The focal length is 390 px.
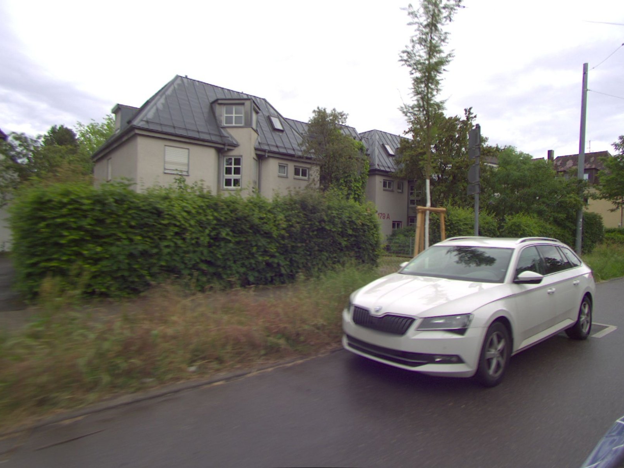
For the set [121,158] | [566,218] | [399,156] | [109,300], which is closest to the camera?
[109,300]

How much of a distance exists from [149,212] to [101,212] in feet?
2.74

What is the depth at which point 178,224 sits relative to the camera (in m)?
7.96

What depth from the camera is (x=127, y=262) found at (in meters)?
7.42

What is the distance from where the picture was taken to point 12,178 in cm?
1869

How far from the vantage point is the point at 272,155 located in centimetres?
2197

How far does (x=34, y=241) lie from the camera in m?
6.84

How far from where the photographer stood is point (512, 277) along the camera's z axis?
438cm

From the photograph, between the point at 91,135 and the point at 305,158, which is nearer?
the point at 305,158

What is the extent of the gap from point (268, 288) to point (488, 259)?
15.8 feet

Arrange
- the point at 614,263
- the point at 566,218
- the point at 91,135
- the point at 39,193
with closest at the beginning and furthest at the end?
the point at 39,193, the point at 614,263, the point at 566,218, the point at 91,135

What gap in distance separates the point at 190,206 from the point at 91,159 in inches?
851

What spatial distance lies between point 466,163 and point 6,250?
71.3 ft

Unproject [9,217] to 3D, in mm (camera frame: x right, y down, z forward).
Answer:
(-5515, -286, 7159)

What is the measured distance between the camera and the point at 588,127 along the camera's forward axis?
2186 cm

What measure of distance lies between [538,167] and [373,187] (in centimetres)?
1037

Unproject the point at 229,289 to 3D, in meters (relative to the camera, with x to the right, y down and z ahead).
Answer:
(-1.86, 1.21, 8.77)

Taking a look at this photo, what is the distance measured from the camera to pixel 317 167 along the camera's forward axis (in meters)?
24.0

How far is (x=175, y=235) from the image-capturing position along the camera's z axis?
7983mm

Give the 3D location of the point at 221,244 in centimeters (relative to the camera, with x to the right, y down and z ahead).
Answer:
(-199, 22, 852)

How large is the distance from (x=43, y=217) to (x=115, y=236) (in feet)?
3.79

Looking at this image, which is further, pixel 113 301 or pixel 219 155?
pixel 219 155

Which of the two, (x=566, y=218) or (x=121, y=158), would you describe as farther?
(x=566, y=218)
